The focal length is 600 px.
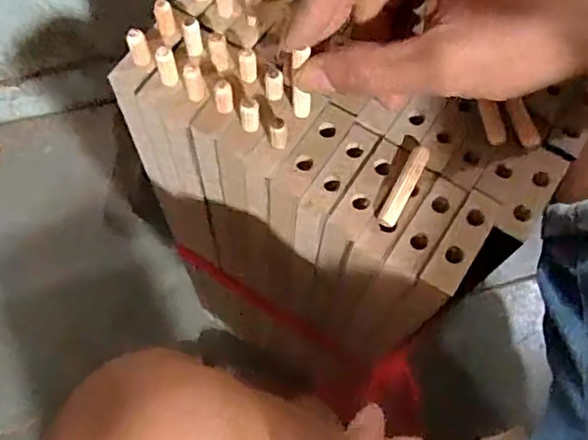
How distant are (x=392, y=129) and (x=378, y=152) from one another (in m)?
0.015

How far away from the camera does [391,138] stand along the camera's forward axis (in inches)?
11.00

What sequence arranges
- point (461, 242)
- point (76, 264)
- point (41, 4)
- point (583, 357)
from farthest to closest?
point (76, 264) → point (41, 4) → point (583, 357) → point (461, 242)

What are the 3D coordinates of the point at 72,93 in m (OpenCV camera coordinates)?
(-0.288, -0.163, 0.786)

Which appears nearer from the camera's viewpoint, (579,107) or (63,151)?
(579,107)

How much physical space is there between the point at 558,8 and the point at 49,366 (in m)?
0.663

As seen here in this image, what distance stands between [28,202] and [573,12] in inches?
27.84

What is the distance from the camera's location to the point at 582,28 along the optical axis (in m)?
0.223

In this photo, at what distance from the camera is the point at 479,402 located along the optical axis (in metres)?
0.703

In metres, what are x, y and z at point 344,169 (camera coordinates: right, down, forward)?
(0.023, -0.022, 0.275)

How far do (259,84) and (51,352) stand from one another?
54.3 cm

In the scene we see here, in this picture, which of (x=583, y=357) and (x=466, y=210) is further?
(x=583, y=357)

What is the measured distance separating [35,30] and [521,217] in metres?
0.612

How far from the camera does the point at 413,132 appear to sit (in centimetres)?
28.3

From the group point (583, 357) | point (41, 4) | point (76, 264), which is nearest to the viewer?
point (583, 357)

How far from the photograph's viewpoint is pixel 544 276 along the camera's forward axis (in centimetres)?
56.7

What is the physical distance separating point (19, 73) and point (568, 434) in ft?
2.303

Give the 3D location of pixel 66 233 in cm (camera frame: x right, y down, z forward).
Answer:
(-28.3, 1.9, 74.4)

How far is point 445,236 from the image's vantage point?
260 millimetres

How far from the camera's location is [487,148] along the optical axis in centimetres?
28.1

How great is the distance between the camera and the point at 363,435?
207mm

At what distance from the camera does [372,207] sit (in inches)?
10.55

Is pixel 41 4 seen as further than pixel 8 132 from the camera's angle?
No
